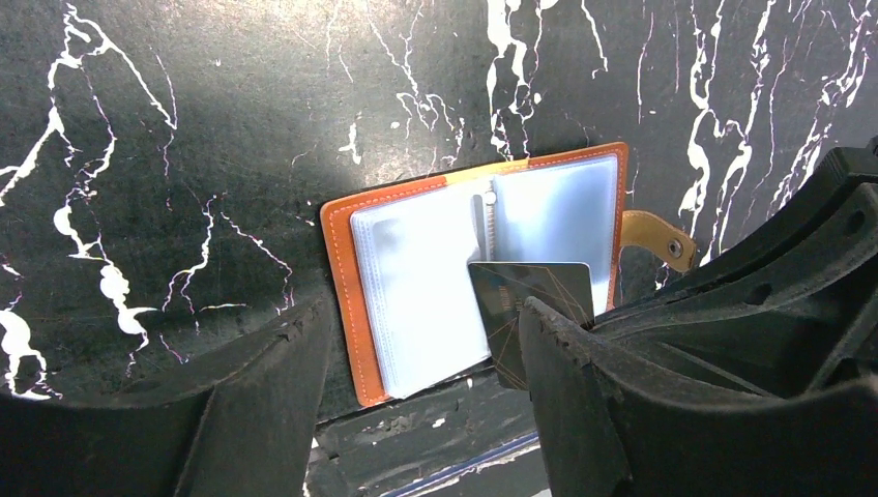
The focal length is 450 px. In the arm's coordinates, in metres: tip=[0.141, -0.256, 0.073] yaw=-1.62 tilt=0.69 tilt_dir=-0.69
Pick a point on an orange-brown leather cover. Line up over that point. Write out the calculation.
Orange-brown leather cover: at (337, 211)
Where the gripper would land: (376, 262)
Gap right in the image: about -0.014 m
Gap up in the image: about 0.022 m
Image right, in the arm's axes = (cos(yaw), sin(yaw)) = (cos(-1.62), sin(-1.62)) = (-0.049, -0.999)
Image up, in the arm's axes = (-sin(yaw), cos(yaw)) = (0.999, -0.049)
Move = gap right * image right + gap up * image up = -0.014 * (-0.049, -0.999) + 0.022 * (0.999, -0.049) = (0.023, 0.013) m
Target = tip + move = (0.141, -0.256) + (0.023, 0.013) = (0.164, -0.243) m
Distance to move = sqrt(0.023^2 + 0.013^2) = 0.026 m
Lined up before moving (within 0.02 m)? 0.026 >= 0.02, so no
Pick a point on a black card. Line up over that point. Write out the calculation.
Black card: at (507, 282)
Where the gripper would land: (376, 262)
Gap right in the image: about 0.057 m
Gap up in the image: about -0.013 m
Image right, in the arm's axes = (cos(yaw), sin(yaw)) = (cos(-1.62), sin(-1.62)) = (-0.049, -0.999)
Image up, in the arm's axes = (-sin(yaw), cos(yaw)) = (0.999, -0.049)
Move = gap right * image right + gap up * image up = 0.057 * (-0.049, -0.999) + (-0.013) * (0.999, -0.049) = (-0.016, -0.056) m
Target = tip + move = (0.141, -0.256) + (-0.016, -0.056) = (0.125, -0.312) m
Distance to move = sqrt((-0.016)^2 + (-0.056)^2) = 0.058 m
Lined up before moving (within 0.02 m)? 0.058 >= 0.02, so no
